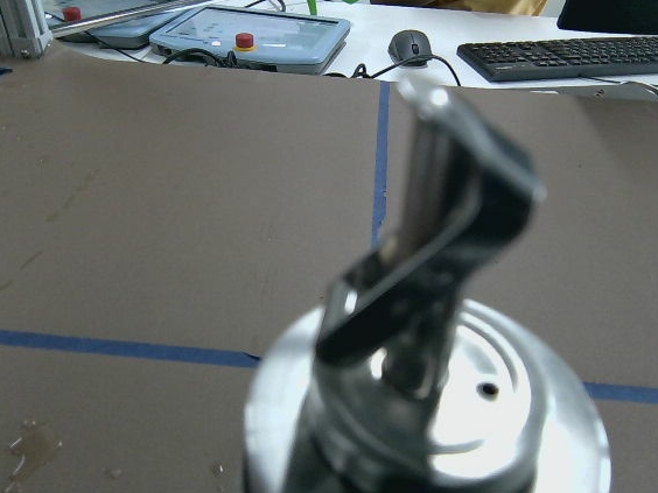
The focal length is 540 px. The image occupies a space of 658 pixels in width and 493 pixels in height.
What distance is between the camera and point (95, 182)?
1.373 ft

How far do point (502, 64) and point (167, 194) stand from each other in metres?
0.68

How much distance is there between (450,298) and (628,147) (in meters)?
0.45

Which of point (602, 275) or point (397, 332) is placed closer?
point (397, 332)

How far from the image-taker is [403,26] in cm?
107.4

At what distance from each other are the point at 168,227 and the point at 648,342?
31.3 centimetres

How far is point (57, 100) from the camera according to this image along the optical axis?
0.53 m

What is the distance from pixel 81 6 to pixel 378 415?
1.07 m

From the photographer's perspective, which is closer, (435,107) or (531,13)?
(435,107)

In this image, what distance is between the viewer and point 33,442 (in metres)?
0.25

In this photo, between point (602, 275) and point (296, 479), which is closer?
point (296, 479)

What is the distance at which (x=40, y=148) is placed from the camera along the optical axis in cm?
45.4

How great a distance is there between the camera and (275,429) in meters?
0.18

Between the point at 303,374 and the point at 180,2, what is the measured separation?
0.93m

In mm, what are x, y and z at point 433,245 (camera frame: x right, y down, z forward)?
(26, 0, 132)

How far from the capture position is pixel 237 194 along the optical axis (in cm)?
41.4

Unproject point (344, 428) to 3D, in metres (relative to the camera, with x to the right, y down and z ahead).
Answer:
(0.005, 0.054, 0.159)

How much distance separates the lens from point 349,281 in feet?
0.51

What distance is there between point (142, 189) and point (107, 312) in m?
0.13

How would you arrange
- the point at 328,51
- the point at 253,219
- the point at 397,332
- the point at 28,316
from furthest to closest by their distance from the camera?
the point at 328,51 > the point at 253,219 > the point at 28,316 > the point at 397,332

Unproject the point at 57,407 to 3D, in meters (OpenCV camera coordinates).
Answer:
(-0.132, 0.078, 0.263)

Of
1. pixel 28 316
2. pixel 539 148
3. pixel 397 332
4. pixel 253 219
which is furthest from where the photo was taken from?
pixel 539 148

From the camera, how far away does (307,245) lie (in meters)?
0.37
